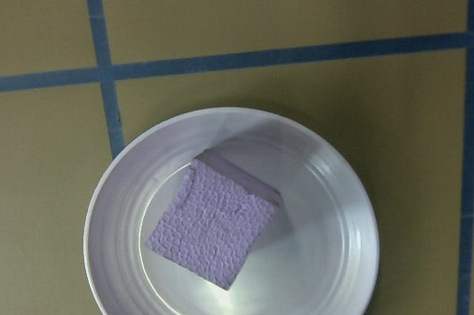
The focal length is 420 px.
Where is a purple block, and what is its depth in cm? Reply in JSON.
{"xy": [209, 226], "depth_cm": 23.5}
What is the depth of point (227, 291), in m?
0.31
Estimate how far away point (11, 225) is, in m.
0.30
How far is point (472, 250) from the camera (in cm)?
30.2
